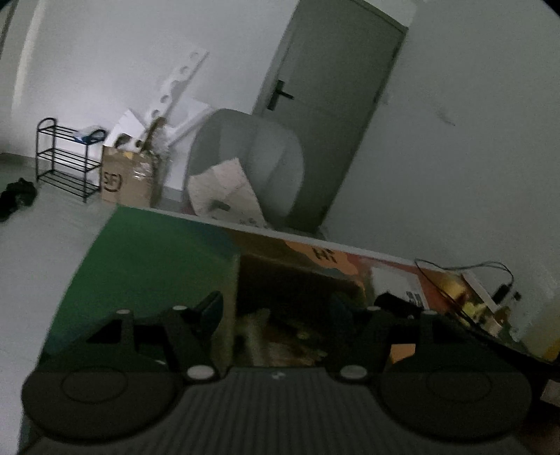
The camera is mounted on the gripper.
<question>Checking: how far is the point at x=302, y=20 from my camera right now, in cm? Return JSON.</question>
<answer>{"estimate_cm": 135.5}</answer>
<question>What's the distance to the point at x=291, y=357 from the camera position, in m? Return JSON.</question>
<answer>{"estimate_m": 0.250}</answer>
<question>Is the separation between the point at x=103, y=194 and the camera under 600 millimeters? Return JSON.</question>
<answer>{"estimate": false}</answer>
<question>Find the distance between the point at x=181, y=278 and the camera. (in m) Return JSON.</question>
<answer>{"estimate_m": 0.344}</answer>
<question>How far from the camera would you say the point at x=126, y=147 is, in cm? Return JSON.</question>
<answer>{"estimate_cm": 145.4}</answer>
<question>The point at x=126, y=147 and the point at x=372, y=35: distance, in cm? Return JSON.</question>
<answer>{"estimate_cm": 195.6}</answer>
